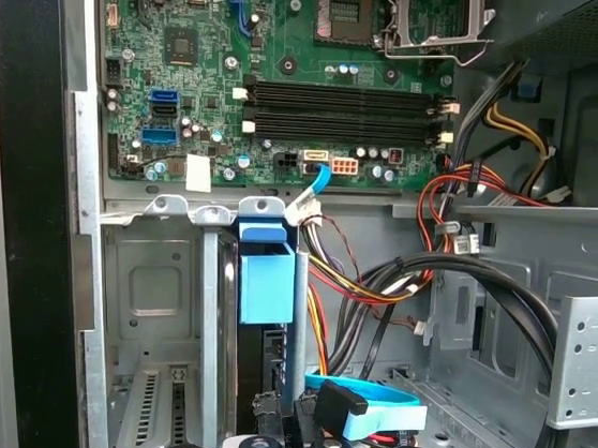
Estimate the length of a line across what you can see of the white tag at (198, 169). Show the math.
True size: about 2.1 cm
Edges: (198, 155), (198, 191)
Size in pixels = 191 - 155 = 36 px
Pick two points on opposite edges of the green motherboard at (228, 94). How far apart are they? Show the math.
True size: about 24.2 cm
Edges: (104, 94), (449, 94)
Size in pixels = 449 - 104 = 345 px
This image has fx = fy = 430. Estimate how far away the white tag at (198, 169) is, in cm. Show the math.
Distance = focal length * true size / size in pixels = 430 * 2.1 / 36 = 25.1 cm
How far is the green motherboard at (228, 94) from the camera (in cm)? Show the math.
Distance = focal length * true size / size in pixels = 430 * 24.2 / 345 = 30.2 cm
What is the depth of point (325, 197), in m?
0.314
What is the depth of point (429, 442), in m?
0.249
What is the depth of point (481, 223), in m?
0.283
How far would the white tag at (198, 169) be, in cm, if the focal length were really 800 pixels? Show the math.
Distance = focal length * true size / size in pixels = 800 * 2.1 / 36 = 46.7 cm
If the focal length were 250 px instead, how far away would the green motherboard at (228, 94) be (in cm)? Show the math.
Distance = focal length * true size / size in pixels = 250 * 24.2 / 345 = 17.5 cm
